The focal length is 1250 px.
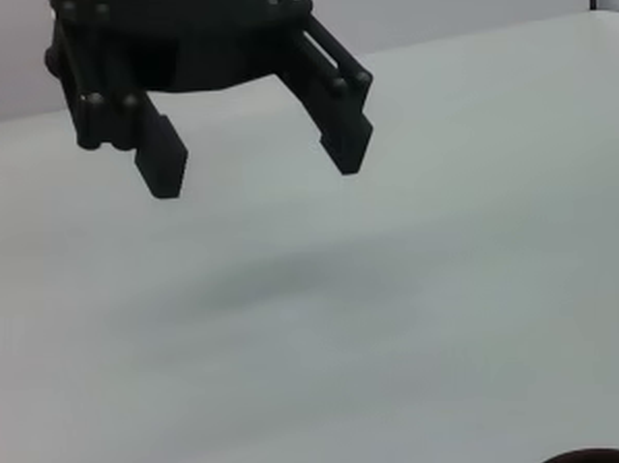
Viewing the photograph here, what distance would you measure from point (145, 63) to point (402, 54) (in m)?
0.481

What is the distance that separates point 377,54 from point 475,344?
435 millimetres

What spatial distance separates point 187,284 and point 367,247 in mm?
90

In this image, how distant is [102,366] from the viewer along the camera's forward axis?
0.554 meters

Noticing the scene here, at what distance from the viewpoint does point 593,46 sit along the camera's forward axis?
0.886 meters

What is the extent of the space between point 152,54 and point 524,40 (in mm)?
513

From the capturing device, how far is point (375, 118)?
0.802 meters

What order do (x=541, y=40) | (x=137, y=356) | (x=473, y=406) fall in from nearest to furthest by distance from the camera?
1. (x=473, y=406)
2. (x=137, y=356)
3. (x=541, y=40)

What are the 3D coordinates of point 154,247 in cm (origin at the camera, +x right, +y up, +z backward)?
(-7.9, -0.8, -66.2)

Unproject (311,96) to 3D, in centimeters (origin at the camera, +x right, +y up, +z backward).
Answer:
(0.1, 5.2, -48.9)

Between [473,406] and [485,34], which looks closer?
[473,406]

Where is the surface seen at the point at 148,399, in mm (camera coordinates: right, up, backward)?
(-66, -69, -523)

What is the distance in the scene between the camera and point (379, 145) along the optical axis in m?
0.755

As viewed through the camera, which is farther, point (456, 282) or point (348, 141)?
point (456, 282)

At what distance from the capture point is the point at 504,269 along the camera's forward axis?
587mm

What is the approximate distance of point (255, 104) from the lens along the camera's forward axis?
857mm

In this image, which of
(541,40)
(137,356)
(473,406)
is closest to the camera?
(473,406)

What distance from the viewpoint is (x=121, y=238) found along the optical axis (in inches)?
26.61

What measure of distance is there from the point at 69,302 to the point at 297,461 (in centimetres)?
18.9

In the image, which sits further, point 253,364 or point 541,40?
point 541,40

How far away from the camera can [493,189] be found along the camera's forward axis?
675 mm

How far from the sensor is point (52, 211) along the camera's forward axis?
28.38 inches

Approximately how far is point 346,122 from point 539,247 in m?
0.161
